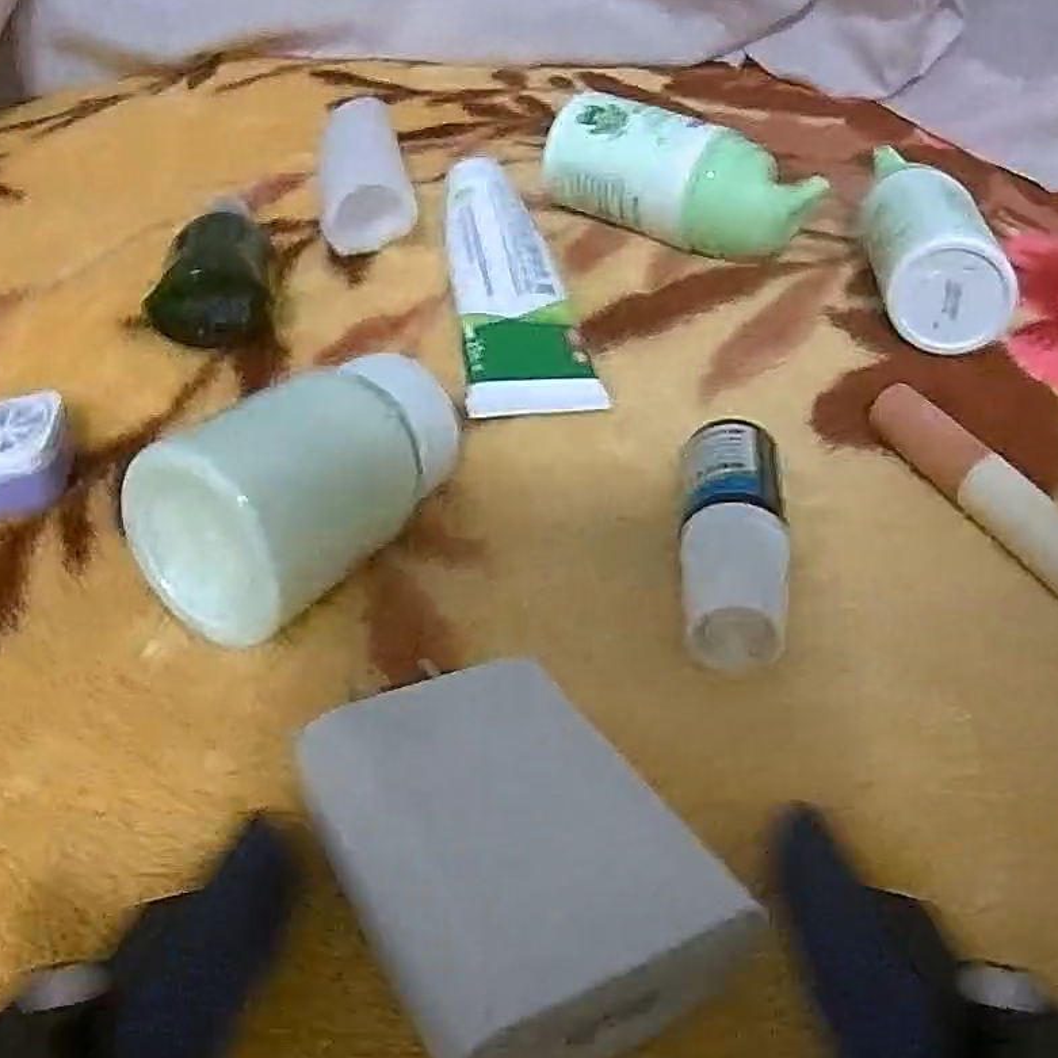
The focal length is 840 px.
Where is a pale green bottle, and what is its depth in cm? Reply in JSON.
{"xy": [274, 511], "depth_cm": 13.4}
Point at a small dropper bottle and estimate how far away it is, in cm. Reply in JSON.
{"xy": [734, 538], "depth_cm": 16.0}
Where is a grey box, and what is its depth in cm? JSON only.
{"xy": [518, 877], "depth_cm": 8.8}
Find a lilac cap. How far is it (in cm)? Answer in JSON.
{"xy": [10, 436], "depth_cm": 17.2}
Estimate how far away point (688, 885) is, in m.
0.088
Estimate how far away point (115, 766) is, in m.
0.120
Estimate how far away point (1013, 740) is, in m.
0.133
